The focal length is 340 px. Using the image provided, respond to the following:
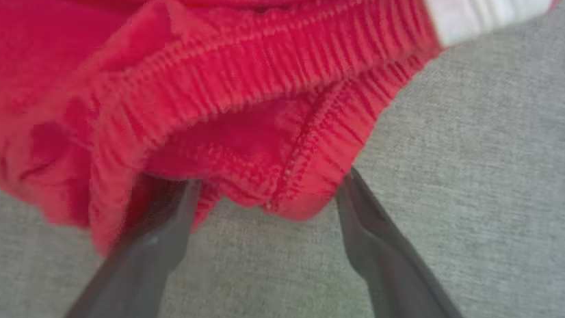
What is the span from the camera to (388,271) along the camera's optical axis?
0.247 feet

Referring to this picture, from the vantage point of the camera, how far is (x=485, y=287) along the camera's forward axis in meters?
0.114

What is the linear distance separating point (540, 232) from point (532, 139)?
3.0 centimetres

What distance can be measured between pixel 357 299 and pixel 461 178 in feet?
0.167

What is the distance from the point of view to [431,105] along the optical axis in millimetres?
116

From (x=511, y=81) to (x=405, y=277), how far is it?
0.286 feet

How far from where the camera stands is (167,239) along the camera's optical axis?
79mm

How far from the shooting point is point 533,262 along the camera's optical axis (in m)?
0.116

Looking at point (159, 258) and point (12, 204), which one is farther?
point (12, 204)

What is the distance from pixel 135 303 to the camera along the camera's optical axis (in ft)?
0.213

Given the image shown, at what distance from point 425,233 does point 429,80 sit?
0.050 metres

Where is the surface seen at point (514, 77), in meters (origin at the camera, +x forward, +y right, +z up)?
(0.120, 0.079, 0.028)

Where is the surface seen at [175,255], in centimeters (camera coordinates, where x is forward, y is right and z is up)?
(8.3, -2.6, -2.4)

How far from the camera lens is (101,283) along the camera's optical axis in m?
0.063

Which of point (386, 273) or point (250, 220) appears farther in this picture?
point (250, 220)

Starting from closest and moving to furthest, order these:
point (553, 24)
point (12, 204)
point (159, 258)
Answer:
point (159, 258) < point (12, 204) < point (553, 24)

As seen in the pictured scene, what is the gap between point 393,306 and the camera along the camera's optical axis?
2.78 inches

